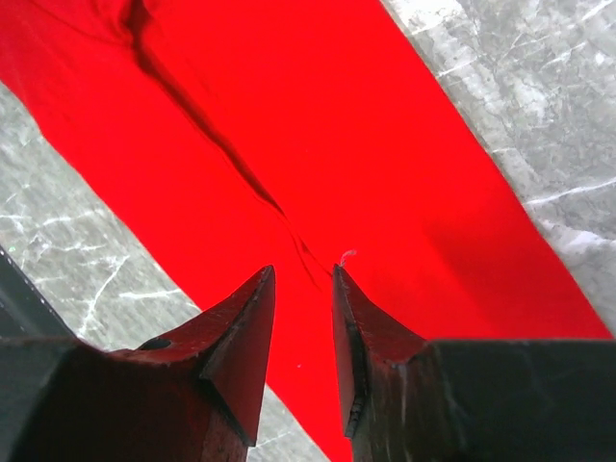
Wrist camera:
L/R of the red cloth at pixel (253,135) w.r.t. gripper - left
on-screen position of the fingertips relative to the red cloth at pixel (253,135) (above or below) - below
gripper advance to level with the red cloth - 0.109 metres
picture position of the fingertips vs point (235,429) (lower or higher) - higher
